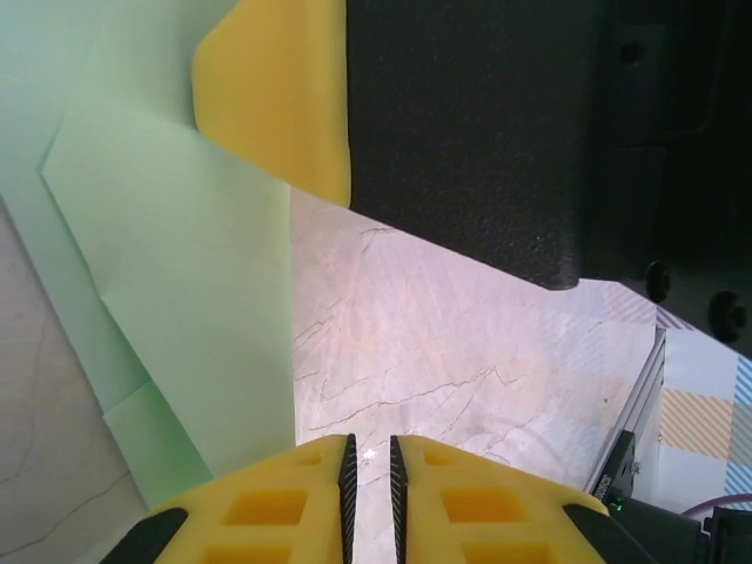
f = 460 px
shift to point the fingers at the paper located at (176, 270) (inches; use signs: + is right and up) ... [-1.4, 1.5]
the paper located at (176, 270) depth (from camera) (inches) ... 3.4
